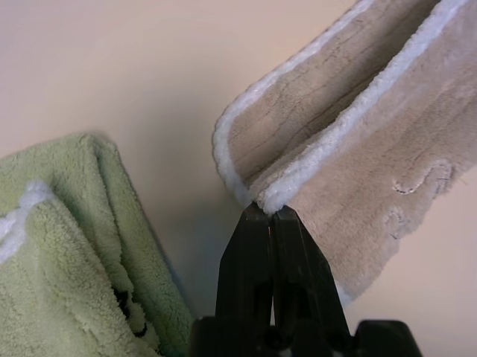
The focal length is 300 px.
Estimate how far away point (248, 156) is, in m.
0.175
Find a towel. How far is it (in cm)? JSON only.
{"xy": [352, 152], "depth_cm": 15.1}
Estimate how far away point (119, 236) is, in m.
0.154
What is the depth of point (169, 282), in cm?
15.7
